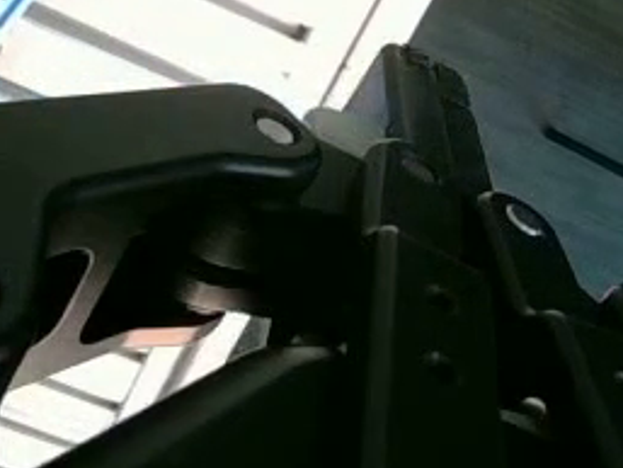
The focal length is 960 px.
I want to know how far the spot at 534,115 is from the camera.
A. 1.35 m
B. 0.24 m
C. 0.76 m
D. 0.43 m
A
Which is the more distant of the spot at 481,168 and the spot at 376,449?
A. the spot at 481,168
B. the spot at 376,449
A
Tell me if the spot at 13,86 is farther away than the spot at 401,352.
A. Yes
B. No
A
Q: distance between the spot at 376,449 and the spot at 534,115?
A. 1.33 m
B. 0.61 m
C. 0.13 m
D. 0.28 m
A
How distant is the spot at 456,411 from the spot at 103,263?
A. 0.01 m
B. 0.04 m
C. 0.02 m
B
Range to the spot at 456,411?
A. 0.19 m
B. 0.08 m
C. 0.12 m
B
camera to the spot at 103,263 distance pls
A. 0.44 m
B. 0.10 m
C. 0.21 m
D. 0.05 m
B
